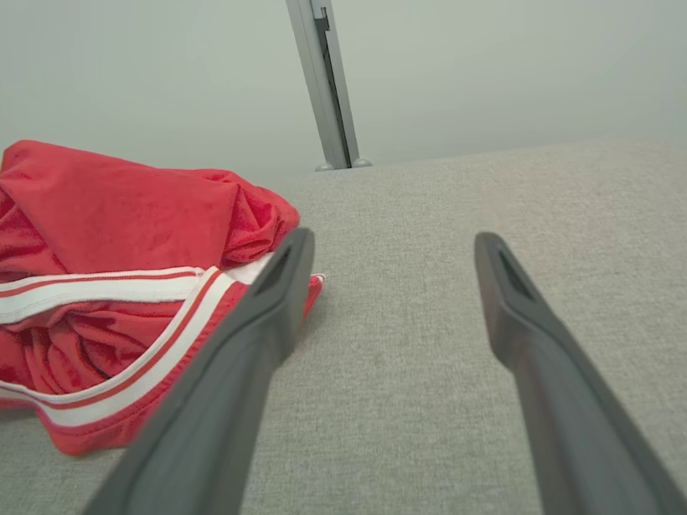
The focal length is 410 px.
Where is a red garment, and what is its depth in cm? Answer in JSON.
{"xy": [94, 297], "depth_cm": 19.7}
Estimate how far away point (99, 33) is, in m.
0.650
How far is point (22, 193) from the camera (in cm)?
21.4
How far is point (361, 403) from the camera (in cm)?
20.6
